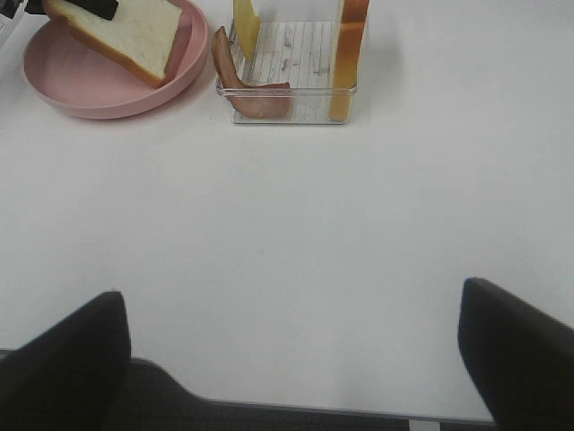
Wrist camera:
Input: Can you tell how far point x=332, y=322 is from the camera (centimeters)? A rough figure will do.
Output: Approximately 33 centimeters.
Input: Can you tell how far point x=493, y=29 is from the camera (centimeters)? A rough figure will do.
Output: Approximately 51 centimeters.
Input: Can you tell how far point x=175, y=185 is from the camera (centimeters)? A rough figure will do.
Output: Approximately 41 centimeters.
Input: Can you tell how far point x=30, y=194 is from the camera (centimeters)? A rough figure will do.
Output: Approximately 42 centimeters.
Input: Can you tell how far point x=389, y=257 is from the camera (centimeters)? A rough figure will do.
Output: Approximately 36 centimeters.
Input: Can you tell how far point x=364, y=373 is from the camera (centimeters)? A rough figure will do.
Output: Approximately 31 centimeters.
